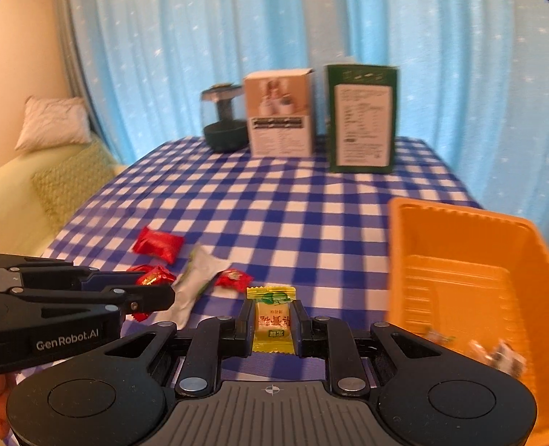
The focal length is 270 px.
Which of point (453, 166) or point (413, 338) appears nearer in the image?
point (413, 338)

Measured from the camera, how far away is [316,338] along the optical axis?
0.091m

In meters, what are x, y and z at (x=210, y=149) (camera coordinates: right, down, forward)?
(-0.170, -0.197, 0.692)

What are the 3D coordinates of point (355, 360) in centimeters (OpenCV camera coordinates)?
(2.3, 3.7, 6.5)

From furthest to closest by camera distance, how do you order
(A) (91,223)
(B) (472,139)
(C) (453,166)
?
(C) (453,166) → (B) (472,139) → (A) (91,223)

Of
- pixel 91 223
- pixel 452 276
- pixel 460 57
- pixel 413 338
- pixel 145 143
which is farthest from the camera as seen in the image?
pixel 145 143

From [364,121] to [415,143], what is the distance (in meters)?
0.286

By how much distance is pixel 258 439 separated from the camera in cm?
3.8

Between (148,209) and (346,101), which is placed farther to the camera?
(148,209)

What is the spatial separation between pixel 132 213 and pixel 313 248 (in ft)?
1.121

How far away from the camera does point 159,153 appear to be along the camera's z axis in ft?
2.407

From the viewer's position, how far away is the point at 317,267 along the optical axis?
1.032 ft

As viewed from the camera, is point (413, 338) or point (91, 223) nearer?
point (413, 338)

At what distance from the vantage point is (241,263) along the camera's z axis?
0.331 m

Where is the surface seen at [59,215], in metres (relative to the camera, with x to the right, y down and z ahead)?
(-1.012, -0.058, 0.984)

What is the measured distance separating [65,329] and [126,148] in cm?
153.1

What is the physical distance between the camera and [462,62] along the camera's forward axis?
0.526m

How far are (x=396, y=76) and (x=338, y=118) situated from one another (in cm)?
13.2

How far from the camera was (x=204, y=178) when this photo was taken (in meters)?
0.538

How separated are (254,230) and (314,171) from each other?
0.637 feet

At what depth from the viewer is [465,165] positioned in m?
0.672

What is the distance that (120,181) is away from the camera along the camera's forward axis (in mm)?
602

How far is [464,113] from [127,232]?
2.921 ft
